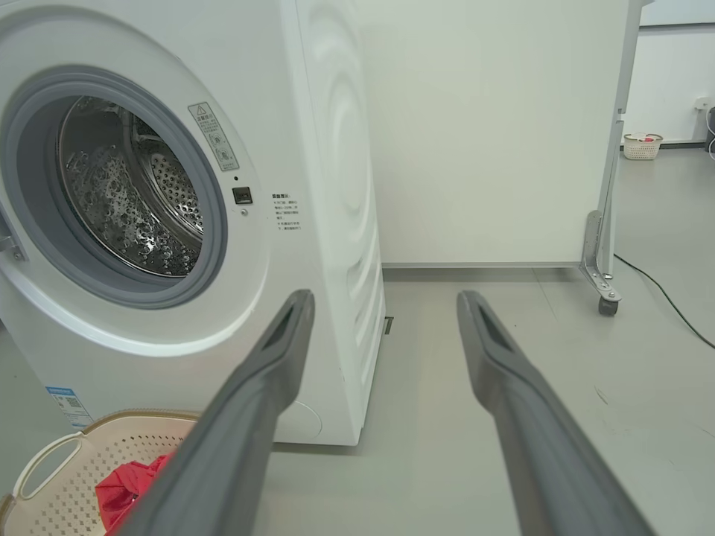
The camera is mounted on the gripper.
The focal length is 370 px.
Operator: In this photo, does the spot at (453, 476) lie less than 130 cm from the point the shot was taken from? True or false?
Robot: True
Operator: How far into the scene is the spot at (661, 73), counting from the camera? [centimeters] Tell me briefly.
Robot: Maybe 272.6 cm.
Operator: I'd like to know the distance between the spot at (30, 512) and the spot at (164, 316). [centimeters] Answer in a sentence.
Robot: I get 30.1 cm.
Operator: depth from camera for the spot at (132, 441)
[centimeters] Tell me briefly.
Robot: Around 58.2 cm.
Operator: For this image, determine the depth of the spot at (615, 358). [centimeters] Tell me briefly.
Robot: Depth: 75.2 cm.
Operator: Given 20 cm, is the spot at (30, 512) nearer the camera than that? True or false?
Robot: False
Operator: How far is the spot at (680, 58) from where the picture was taken? [centimeters] Answer in a sentence.
Robot: I'd say 265.3 cm.
